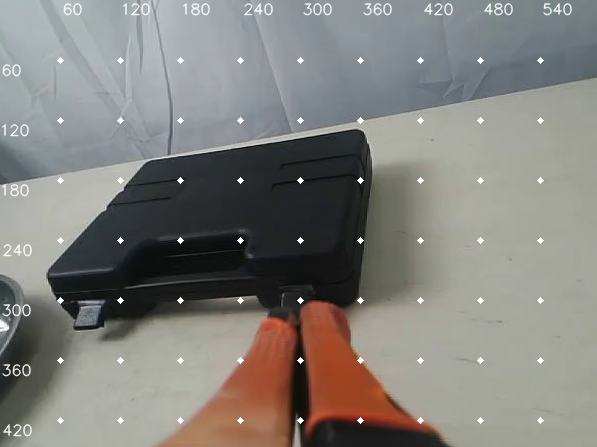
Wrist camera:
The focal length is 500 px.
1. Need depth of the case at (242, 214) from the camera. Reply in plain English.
Measured from the camera, the case at (242, 214) is 44.2 cm away.
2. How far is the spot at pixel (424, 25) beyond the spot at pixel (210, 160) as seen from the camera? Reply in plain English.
The additional distance from the camera to the spot at pixel (424, 25), beyond the spot at pixel (210, 160), is 12.8 cm.
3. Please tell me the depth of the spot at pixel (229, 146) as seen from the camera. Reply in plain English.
Relative to the camera, the spot at pixel (229, 146) sits at a depth of 82.2 cm.
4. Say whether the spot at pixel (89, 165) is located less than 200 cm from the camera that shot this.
Yep
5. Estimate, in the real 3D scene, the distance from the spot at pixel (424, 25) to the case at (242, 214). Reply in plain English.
The spot at pixel (424, 25) and the case at (242, 214) are 41.9 cm apart.
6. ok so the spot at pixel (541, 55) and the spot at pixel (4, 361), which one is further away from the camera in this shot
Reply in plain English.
Of the spot at pixel (541, 55) and the spot at pixel (4, 361), the one with the larger depth is the spot at pixel (541, 55).
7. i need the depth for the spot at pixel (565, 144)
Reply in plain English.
From the viewpoint of this photo, the spot at pixel (565, 144) is 49.5 cm away.
